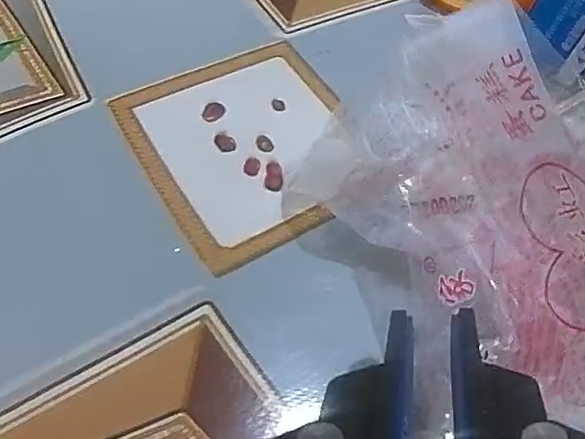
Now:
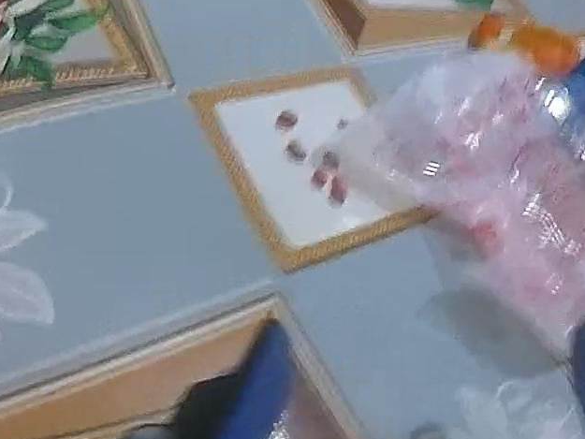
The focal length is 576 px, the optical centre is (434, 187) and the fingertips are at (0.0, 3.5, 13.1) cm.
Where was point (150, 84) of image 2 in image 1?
[66, 102]
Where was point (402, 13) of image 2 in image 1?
out of view
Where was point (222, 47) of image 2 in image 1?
[141, 48]
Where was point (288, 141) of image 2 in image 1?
[215, 134]
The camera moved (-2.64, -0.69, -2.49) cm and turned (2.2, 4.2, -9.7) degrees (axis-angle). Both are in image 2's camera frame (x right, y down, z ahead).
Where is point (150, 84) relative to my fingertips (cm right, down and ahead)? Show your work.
Match in image 1: (66, 102)
Lens distortion: too large to triangulate
Depth ≈ 16.7 cm
Right of the camera ≈ -9.1 cm
Down from the camera ≈ -3.3 cm
Offset = (right, down, depth) − fingertips = (-9.1, -3.3, 16.7) − (0.0, 3.5, 13.1) = (-9.1, -6.8, 3.6) cm
Is that point where the fingertips would close? no
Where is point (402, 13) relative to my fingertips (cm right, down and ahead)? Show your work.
Match in image 1: out of view, so can't triangulate
Depth ≈ 25.3 cm
Right of the camera ≈ -1.5 cm
Down from the camera ≈ -7.9 cm
Offset = (right, down, depth) − fingertips = (-1.5, -7.9, 25.3) − (0.0, 3.5, 13.1) = (-1.5, -11.4, 12.2) cm
Is that point where the fingertips would close? no
